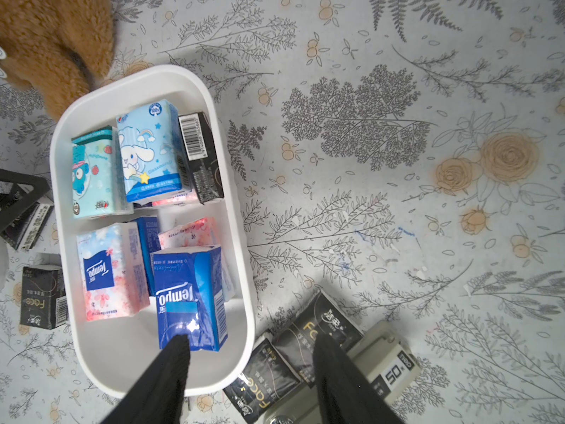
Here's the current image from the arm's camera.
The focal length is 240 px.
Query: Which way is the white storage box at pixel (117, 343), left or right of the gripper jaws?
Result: left
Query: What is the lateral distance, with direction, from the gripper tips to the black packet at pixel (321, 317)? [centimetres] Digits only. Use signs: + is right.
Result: 6
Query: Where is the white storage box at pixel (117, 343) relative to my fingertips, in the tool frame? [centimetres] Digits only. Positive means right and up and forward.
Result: [-13, -12, 9]
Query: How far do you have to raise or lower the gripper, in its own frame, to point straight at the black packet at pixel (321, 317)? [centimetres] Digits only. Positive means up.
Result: -7
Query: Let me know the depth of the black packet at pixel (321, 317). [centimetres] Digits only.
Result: 20
